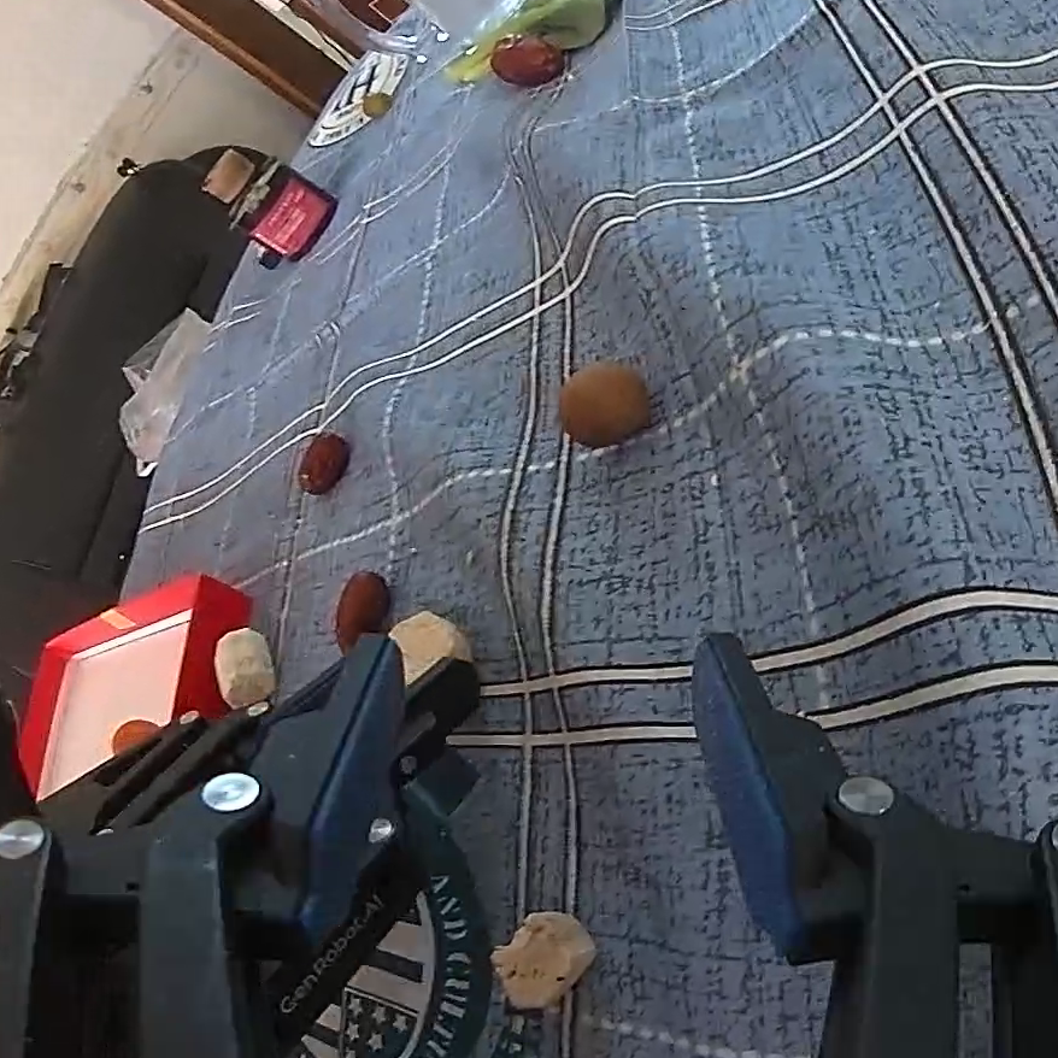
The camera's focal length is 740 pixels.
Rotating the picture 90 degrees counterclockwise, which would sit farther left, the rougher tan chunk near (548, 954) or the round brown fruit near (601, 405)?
the round brown fruit
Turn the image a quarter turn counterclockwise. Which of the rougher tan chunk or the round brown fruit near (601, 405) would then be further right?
the rougher tan chunk
